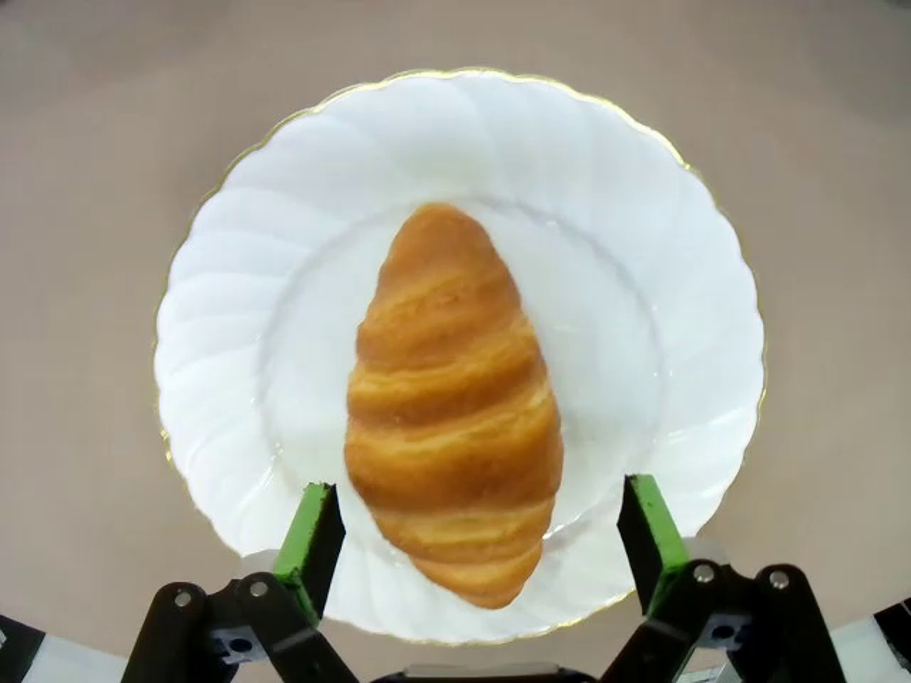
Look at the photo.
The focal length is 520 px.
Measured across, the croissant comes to 6.4 cm.
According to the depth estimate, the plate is 15.5 cm from the camera.
